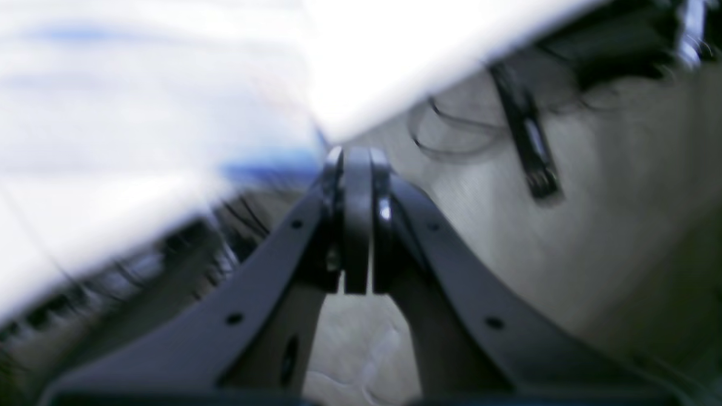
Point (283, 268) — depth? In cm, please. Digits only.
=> 7.0
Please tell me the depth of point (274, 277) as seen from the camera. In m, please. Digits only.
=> 0.068
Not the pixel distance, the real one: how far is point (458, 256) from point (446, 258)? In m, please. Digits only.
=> 0.003
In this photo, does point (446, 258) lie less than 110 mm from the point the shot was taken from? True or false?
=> true
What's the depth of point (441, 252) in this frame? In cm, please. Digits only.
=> 7.4
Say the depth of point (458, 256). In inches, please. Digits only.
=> 2.9
